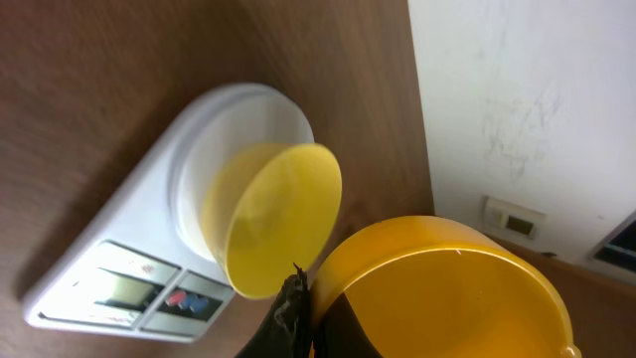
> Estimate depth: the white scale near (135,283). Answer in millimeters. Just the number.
223
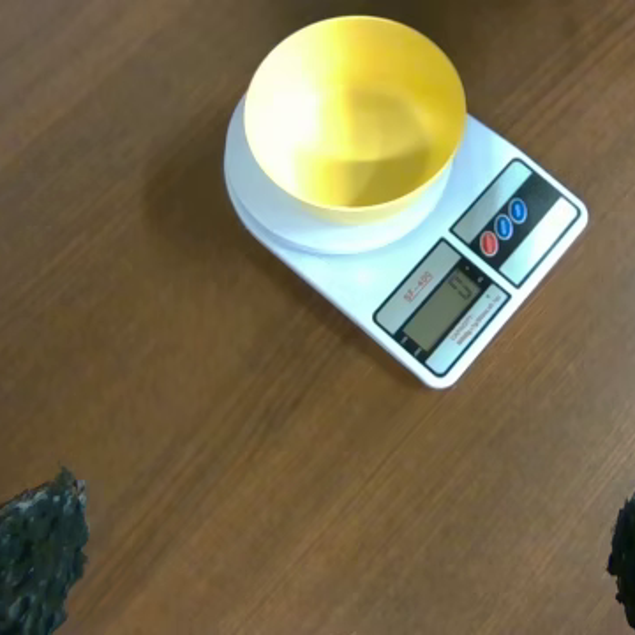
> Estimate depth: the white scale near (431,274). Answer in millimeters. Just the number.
348
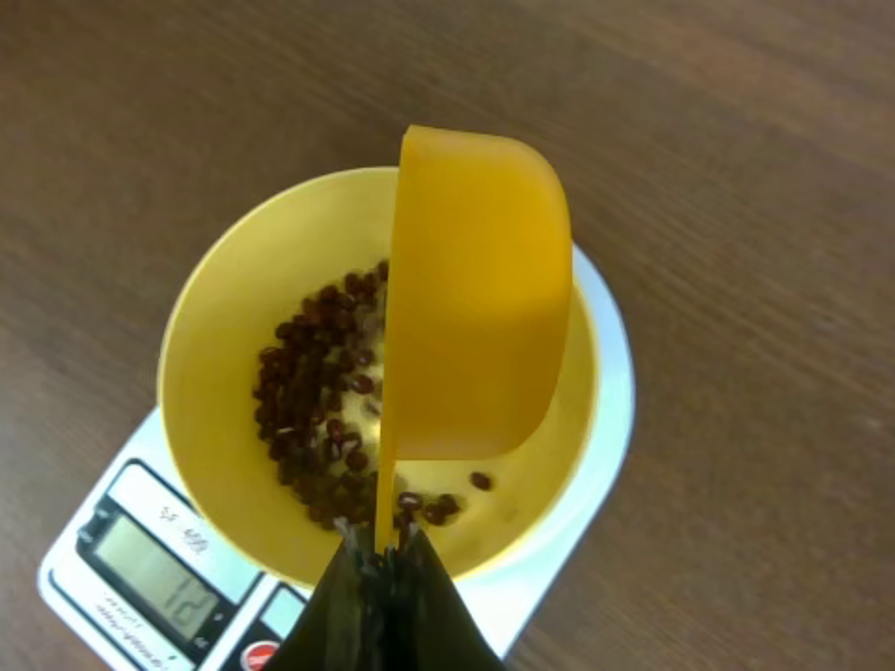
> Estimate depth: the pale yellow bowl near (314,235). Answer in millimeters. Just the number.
198
